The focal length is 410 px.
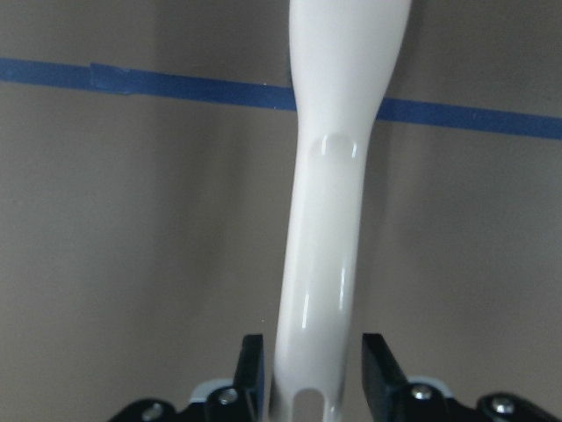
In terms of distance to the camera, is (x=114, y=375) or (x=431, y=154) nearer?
(x=431, y=154)

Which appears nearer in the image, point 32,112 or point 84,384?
point 32,112

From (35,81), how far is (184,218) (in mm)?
87

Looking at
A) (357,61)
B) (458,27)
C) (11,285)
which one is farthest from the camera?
(11,285)

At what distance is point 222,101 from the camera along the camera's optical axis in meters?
0.179

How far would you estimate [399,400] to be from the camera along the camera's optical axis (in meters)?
0.113

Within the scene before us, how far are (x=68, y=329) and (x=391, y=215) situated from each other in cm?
17.2

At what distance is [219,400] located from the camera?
0.109 m

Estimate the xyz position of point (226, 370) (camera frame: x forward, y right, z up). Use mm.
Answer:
(215, -31, -86)

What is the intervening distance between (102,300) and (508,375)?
0.221m

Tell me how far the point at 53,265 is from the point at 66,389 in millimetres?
72

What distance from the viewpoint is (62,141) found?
7.14 inches

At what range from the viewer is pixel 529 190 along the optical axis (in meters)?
0.195

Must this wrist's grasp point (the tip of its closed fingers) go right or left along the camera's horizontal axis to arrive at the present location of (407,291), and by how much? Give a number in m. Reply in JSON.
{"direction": "right", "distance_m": 0.051}

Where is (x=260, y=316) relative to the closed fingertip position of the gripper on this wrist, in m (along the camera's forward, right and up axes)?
(0.048, -0.024, 0.005)

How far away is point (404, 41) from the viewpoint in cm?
17.5

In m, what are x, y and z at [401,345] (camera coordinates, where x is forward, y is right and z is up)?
(0.215, 0.061, -0.073)

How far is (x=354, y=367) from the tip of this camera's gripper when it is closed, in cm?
6.9

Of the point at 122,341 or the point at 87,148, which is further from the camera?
the point at 122,341

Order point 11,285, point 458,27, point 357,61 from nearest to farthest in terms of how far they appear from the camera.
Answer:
1. point 357,61
2. point 458,27
3. point 11,285

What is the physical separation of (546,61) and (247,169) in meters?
0.142

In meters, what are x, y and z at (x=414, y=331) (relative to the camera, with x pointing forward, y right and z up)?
(0.213, 0.068, -0.065)

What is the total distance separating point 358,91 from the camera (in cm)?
12.5

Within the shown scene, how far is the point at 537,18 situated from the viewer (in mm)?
174

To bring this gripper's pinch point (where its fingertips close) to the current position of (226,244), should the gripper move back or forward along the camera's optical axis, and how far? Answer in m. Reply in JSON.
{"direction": "forward", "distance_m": 0.037}

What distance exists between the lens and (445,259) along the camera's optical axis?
0.203 metres

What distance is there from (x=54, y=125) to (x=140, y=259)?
72 millimetres
